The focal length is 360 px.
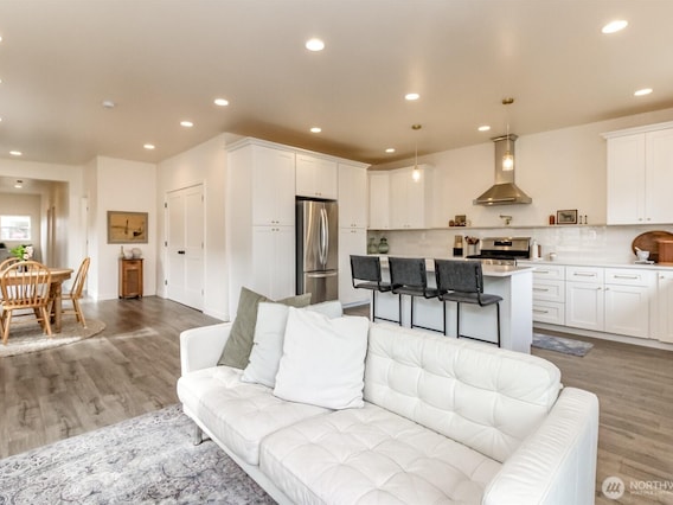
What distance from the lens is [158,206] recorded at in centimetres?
728

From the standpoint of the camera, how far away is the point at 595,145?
15.9 ft

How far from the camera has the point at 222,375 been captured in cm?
205

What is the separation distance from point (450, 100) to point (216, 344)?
3.54 meters

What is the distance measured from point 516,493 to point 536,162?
5.53 m

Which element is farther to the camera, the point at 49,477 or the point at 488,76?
the point at 488,76

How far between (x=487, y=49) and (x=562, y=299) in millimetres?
3270

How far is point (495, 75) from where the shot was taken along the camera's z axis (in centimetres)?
341

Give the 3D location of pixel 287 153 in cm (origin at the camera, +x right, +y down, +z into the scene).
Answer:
(-71, -143, 516)

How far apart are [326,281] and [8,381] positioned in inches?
146

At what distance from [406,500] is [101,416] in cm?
228

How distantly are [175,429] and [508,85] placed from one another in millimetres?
4183

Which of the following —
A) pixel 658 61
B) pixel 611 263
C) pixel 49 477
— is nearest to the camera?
pixel 49 477

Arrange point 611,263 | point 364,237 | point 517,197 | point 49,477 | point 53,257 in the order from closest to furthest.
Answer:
point 49,477 < point 611,263 < point 517,197 < point 364,237 < point 53,257

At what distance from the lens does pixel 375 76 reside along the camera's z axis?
11.2 ft

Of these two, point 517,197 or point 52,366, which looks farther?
point 517,197

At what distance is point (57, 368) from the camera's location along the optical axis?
130 inches

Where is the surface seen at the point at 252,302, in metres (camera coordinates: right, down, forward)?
(-0.53, 0.32, 2.27)

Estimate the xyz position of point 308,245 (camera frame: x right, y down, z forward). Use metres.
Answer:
(-0.41, -0.10, 5.27)

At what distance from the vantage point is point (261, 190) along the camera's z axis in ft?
15.8

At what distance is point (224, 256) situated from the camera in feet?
17.4

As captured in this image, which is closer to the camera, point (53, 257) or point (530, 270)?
point (530, 270)

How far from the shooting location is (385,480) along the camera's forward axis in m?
1.17
